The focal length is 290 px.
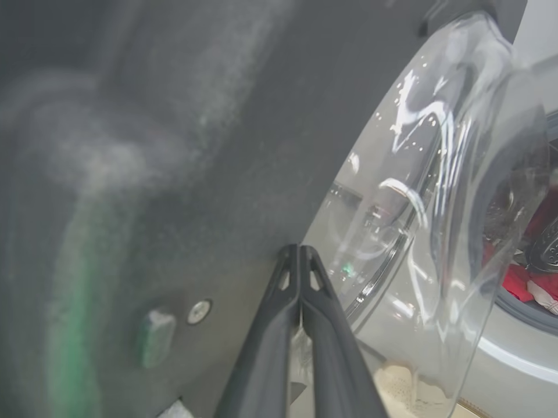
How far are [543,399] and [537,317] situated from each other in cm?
14.0

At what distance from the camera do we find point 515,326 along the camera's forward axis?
1.293 ft

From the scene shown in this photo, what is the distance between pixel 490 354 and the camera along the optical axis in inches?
16.25

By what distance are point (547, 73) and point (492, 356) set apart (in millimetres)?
408

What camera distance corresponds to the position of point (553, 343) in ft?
1.202

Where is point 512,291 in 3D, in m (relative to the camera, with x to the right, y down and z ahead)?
(0.347, 0.122, 0.387)

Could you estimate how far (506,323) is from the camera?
401 millimetres

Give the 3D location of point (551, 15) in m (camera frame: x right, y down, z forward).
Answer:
(0.277, -0.199, 0.263)

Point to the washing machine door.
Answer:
(126, 146)

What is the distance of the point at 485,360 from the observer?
0.421m

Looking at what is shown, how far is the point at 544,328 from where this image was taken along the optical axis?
0.369 m

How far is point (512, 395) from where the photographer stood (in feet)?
1.345

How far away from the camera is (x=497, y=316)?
1.337 feet
